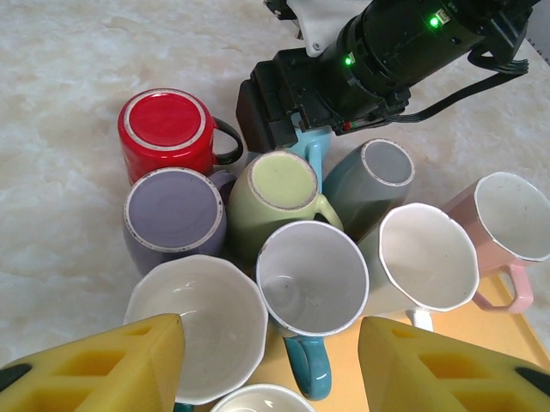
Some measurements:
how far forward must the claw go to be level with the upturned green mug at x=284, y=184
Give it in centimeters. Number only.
18

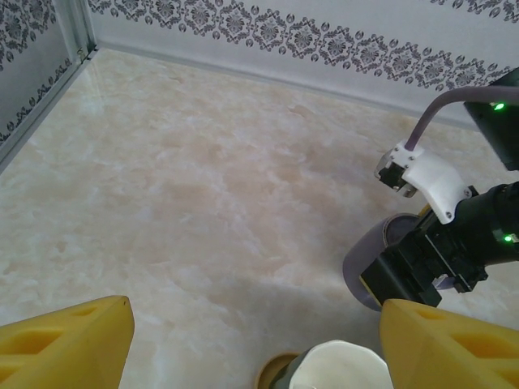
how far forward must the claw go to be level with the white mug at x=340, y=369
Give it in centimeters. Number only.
8

